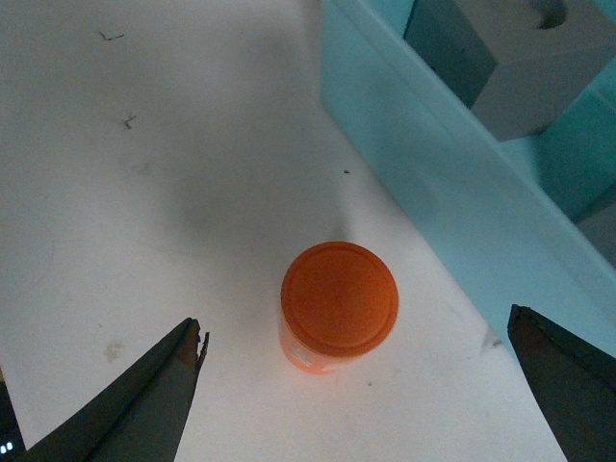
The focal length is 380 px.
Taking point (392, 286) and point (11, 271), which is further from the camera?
point (11, 271)

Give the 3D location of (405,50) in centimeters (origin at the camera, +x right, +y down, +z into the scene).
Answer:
(4.3, -8.1, 16.7)

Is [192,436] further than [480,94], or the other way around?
[480,94]

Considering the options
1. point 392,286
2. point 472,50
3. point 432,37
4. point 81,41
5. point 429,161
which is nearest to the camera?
point 392,286

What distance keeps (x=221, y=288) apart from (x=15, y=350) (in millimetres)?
113

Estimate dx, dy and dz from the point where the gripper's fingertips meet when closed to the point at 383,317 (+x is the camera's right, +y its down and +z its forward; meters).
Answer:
(0.021, 0.008, 0.045)

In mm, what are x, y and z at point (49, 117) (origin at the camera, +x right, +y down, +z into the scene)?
(-181, -83, 266)

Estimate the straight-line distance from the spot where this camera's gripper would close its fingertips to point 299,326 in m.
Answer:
0.044

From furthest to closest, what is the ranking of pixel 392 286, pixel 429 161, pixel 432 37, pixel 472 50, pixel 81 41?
pixel 81 41, pixel 432 37, pixel 472 50, pixel 429 161, pixel 392 286

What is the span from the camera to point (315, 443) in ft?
0.662

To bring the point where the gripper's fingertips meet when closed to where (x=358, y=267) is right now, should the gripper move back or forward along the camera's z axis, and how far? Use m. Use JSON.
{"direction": "forward", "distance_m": 0.051}

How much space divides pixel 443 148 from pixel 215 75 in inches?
7.80

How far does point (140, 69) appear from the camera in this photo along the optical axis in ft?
0.953

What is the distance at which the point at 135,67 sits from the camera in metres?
0.291

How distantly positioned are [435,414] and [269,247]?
13.6 cm

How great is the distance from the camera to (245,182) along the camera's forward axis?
0.259m

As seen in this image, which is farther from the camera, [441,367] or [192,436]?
[441,367]

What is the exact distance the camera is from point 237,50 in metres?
0.308

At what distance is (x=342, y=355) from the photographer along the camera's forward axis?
138 mm

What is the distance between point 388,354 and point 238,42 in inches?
10.45

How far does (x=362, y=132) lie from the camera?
243mm

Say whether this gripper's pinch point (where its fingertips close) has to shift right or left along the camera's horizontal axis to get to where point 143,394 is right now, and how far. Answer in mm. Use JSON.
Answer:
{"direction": "left", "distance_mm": 40}

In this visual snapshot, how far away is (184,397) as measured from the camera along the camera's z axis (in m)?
0.090

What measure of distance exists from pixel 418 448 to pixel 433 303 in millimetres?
82

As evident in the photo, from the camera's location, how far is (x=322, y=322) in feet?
0.467

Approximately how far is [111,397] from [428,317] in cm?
19.9

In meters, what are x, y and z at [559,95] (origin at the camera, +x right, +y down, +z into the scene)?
(0.161, -0.090, 0.244)
